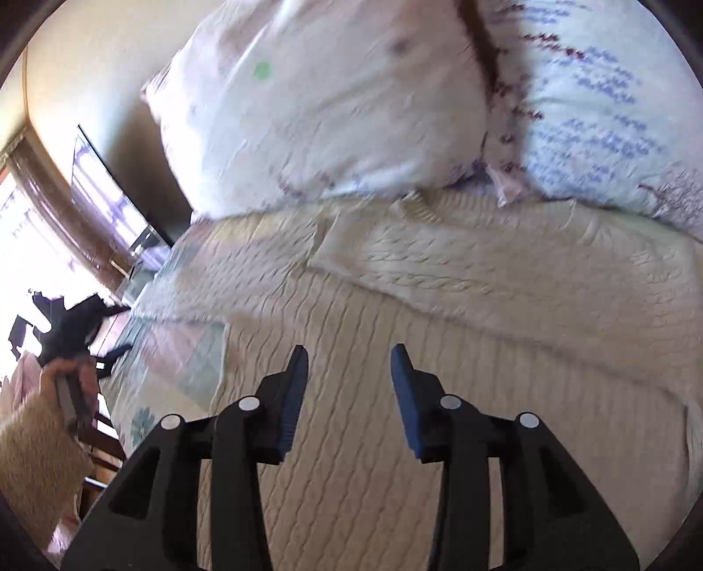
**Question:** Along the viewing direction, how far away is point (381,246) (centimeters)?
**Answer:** I'd estimate 25.4 cm.

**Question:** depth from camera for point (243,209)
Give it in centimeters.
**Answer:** Roughly 38.8 cm.

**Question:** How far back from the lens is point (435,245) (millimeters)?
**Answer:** The camera is 236 mm from point (435,245).

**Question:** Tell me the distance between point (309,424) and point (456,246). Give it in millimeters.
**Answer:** Roughly 191 mm in a straight line.

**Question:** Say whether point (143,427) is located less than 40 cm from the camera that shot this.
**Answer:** yes

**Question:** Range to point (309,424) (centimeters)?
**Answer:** The camera is 17.6 cm from point (309,424).

